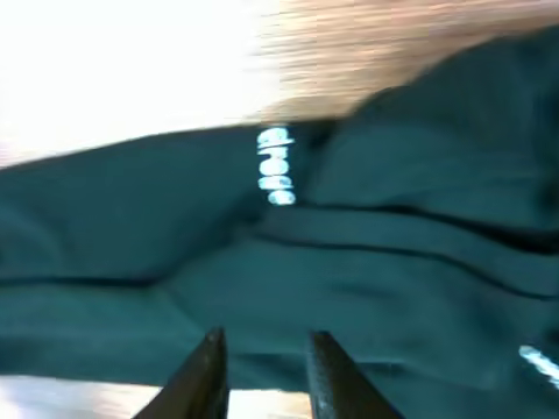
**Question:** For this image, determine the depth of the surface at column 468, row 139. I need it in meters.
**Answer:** 0.16 m

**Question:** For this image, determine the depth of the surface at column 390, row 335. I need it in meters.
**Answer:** 0.21 m

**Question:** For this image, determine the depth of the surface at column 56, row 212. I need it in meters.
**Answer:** 0.24 m

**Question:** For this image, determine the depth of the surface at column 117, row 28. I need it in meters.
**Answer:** 0.18 m

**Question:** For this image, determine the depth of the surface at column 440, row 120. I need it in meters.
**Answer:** 0.15 m

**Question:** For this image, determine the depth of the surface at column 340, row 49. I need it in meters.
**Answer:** 0.16 m

